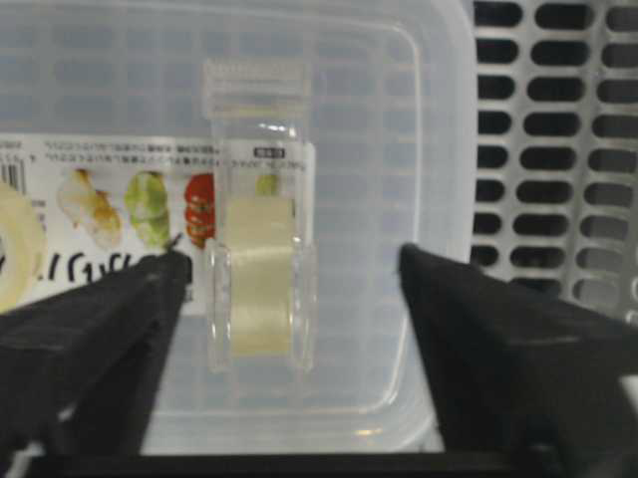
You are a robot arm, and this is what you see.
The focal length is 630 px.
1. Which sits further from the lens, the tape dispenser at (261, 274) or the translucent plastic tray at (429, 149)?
the translucent plastic tray
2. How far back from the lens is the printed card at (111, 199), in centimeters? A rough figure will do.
18cm
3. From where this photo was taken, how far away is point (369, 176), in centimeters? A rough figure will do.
19cm
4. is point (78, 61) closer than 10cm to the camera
no
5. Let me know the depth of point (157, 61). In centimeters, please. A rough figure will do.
18cm
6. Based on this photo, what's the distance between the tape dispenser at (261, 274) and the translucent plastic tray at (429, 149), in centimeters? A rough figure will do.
7cm
